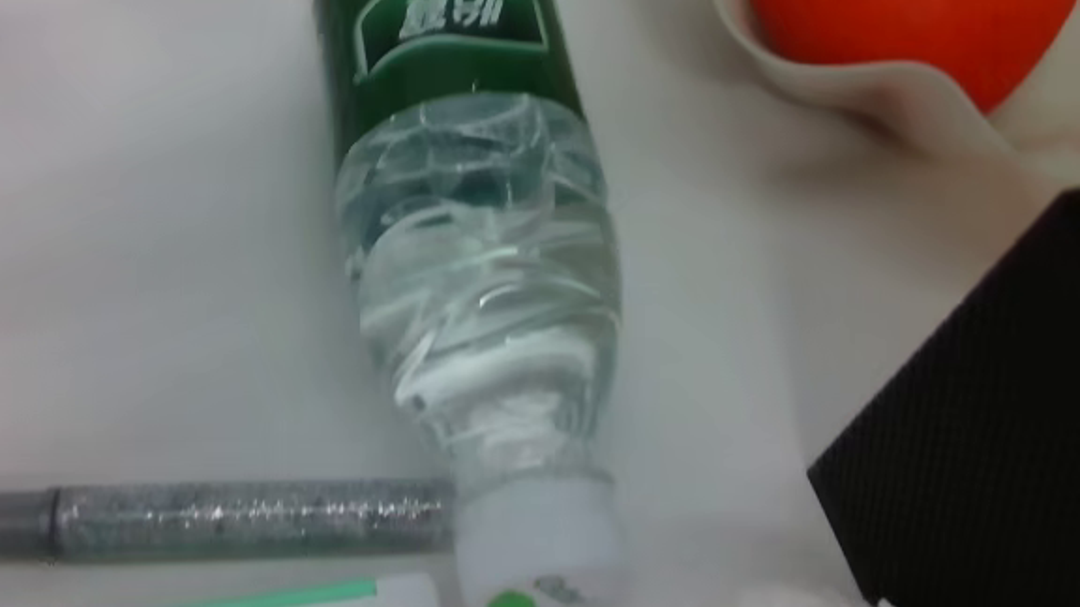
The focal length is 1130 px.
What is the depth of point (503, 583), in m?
0.203
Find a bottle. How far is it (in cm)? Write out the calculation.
Position in the image: (469, 193)
Endpoints: (348, 256), (603, 205)
Size in the image = √((603 − 348)² + (256 − 205)²) = 260 px
Actual size ≈ 5.4 cm
Depth = focal length × actual size ÷ size in the image = 1130 × 5.4 ÷ 260 = 23.5 cm
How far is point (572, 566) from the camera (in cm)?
20.2
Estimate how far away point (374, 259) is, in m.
0.227
